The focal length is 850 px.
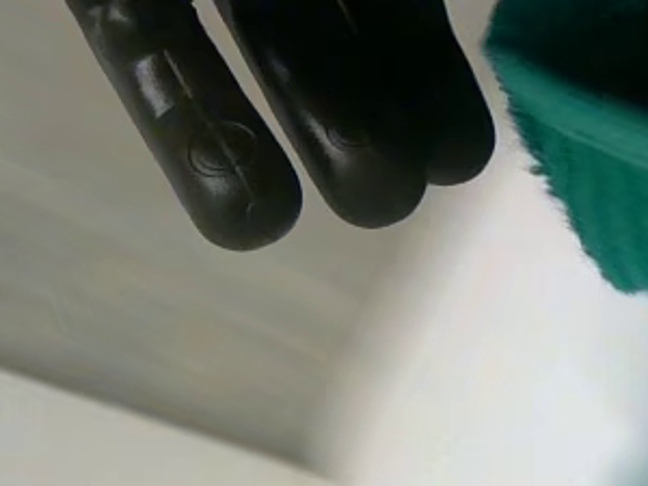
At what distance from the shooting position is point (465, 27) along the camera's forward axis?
0.64 meters

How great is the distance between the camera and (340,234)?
673 mm

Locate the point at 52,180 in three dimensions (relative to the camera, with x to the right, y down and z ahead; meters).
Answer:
(-0.187, -0.044, 0.634)

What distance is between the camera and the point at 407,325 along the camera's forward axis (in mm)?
675

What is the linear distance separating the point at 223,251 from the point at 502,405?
0.881 feet

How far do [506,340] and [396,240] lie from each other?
18.7 cm

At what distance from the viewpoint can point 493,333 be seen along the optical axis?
20.94 inches

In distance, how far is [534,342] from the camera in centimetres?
47.8

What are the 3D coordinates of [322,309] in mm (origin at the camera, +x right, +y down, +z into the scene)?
(1, 54, 690)

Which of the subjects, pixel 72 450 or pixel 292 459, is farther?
pixel 292 459

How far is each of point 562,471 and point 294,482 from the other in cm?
31.6

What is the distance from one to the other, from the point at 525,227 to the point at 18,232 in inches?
14.10

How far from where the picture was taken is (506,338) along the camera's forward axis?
20.13 inches

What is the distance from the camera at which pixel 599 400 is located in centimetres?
39.5

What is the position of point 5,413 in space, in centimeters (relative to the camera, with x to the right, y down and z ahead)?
(-21.0, 11.4, 60.9)

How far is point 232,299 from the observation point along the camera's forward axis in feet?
2.22

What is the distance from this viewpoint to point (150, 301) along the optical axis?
0.67m

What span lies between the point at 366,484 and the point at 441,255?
0.600ft

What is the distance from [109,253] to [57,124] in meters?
0.10
